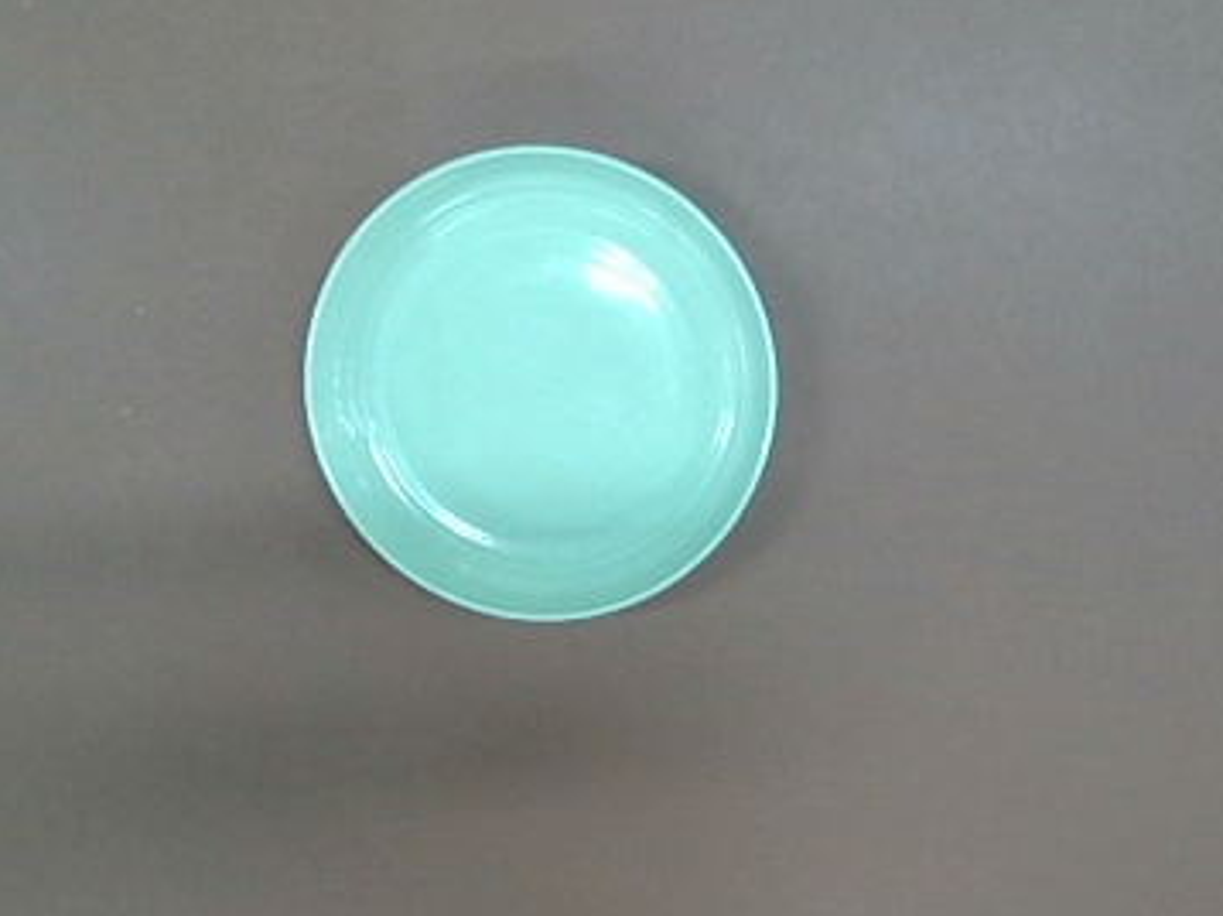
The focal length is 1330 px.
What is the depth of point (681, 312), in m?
0.569
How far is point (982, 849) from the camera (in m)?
0.619
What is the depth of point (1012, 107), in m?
0.555
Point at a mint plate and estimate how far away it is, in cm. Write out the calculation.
Position in the image: (541, 384)
Edge pixels: (305, 384), (780, 384)
Size in the image = 780 − 305 = 475 px
Actual size ≈ 19.9 cm
Depth = focal length × actual size ÷ size in the image = 1330 × 19.9 ÷ 475 = 55.7 cm
